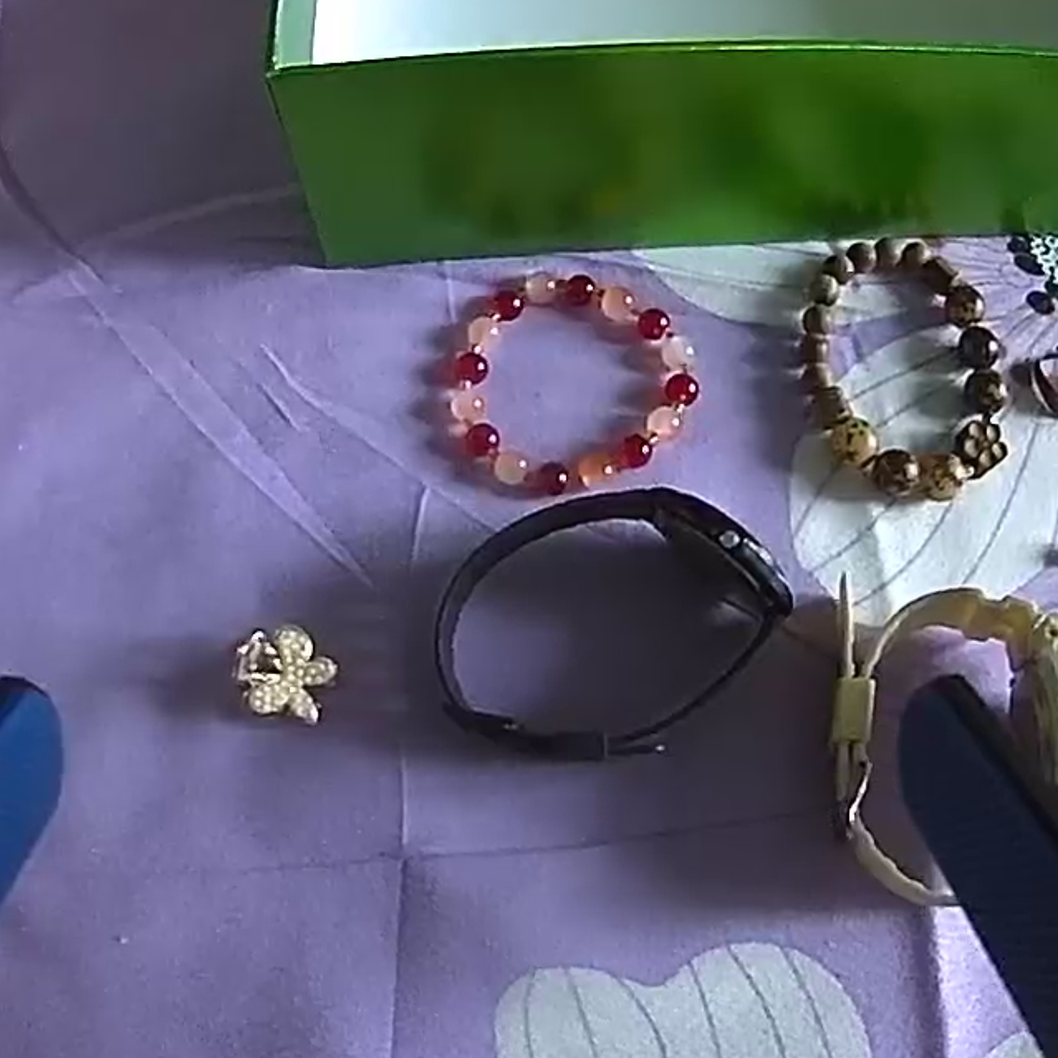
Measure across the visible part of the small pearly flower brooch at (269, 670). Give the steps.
Physical size ≈ 2.1 cm
Edges: (233, 665), (333, 679)
Size in the image = √((333 - 233)² + (679 - 665)²) = 101 px
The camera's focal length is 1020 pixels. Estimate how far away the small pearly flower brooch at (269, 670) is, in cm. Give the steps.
Depth = focal length × physical size / size in the image = 1020 × 2.1 / 101 = 21.2 cm
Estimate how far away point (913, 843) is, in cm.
19.0
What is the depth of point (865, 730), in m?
0.190
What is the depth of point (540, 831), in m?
0.199
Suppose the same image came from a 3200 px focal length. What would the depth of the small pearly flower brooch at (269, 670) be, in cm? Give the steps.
Depth = focal length × physical size / size in the image = 3200 × 2.1 / 101 = 66.5 cm
